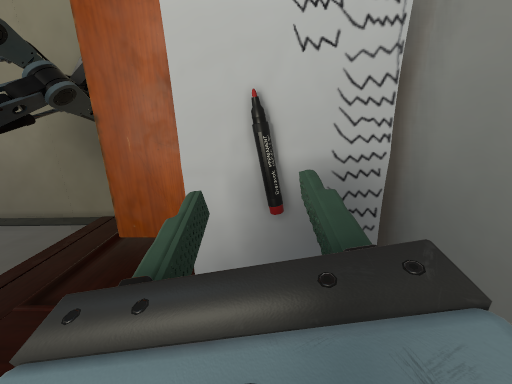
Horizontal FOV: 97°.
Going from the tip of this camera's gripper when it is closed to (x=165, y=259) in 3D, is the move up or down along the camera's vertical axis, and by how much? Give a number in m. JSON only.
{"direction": "down", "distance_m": 0.028}

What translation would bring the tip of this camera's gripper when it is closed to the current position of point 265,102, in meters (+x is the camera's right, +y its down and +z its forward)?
(0.012, -0.086, 0.061)

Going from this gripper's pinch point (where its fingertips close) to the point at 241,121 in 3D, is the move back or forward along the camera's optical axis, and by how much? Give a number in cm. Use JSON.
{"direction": "forward", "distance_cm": 6.7}

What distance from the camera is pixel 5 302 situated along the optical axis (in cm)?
64.4

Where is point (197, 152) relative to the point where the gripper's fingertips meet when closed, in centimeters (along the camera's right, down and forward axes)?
(-5.7, -4.1, 7.7)

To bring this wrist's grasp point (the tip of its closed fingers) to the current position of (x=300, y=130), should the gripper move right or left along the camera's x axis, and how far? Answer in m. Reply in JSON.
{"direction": "right", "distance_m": 0.046}

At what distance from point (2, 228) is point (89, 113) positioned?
2.959 ft

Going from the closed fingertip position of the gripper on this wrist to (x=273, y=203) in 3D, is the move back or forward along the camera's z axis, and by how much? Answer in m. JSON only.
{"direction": "forward", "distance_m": 0.074}

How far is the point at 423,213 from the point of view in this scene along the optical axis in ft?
0.646

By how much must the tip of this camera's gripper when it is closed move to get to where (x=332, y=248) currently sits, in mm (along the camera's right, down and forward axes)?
(31, 20, -70)

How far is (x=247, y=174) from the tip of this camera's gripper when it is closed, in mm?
85

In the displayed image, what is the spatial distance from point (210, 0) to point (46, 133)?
4.563 ft

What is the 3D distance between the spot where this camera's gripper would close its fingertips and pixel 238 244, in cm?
12.3

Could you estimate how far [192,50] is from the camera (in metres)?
0.203

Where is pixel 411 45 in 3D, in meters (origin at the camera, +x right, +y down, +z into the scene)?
(0.144, -0.136, 0.209)

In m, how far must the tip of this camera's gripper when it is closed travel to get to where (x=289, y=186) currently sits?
0.093

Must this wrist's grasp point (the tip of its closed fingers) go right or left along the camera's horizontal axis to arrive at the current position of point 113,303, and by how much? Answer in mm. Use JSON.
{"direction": "left", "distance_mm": 38}

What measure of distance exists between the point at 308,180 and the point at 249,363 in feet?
0.334

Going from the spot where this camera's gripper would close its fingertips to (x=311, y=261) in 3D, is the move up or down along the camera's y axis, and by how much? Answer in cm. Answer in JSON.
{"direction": "down", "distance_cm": 1.8}

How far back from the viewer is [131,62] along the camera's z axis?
317 millimetres
